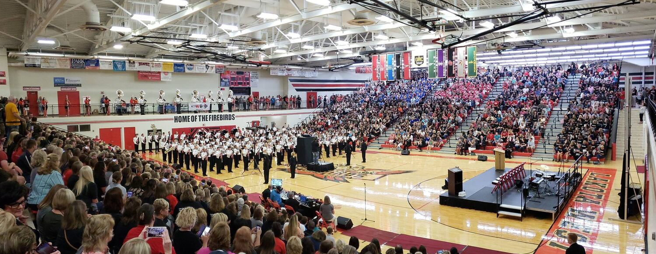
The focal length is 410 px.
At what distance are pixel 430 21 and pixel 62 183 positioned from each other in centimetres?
1147

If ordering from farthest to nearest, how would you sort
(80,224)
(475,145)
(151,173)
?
(475,145) > (151,173) > (80,224)

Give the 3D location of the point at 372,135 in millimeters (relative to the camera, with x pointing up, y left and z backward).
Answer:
(-674, -3355, -30506)

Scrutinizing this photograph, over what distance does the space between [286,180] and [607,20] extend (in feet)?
46.9

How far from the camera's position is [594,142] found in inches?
821

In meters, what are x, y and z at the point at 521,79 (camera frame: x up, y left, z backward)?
(4.02, -16.44, -34.71)

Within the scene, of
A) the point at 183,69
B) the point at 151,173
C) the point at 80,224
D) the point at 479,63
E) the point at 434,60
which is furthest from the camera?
the point at 479,63

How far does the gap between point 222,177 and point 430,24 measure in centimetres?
1143

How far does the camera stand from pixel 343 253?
5.43 m

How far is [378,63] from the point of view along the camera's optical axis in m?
21.3

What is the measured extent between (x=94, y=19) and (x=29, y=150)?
8924mm

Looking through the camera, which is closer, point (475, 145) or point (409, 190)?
point (409, 190)

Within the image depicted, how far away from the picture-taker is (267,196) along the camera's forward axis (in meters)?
11.1

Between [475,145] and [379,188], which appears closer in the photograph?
[379,188]

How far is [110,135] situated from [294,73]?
17.4 metres

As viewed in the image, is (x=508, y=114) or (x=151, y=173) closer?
(x=151, y=173)

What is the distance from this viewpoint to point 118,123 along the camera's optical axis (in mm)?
27256

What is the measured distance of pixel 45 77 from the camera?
86.9 feet

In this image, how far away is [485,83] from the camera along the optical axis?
37.2m

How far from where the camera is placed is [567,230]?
10.5m

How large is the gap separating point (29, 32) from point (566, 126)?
27.8 meters

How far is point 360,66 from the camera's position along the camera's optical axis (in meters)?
39.4

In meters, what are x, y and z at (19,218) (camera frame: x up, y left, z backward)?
(-0.90, 3.03, -3.94)
